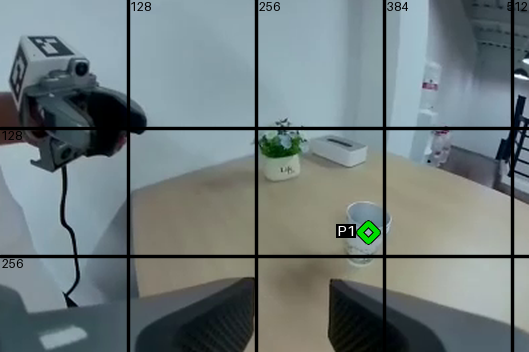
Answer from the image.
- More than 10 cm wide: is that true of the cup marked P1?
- no
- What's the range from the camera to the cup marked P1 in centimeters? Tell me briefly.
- The camera is 31 cm from the cup marked P1.
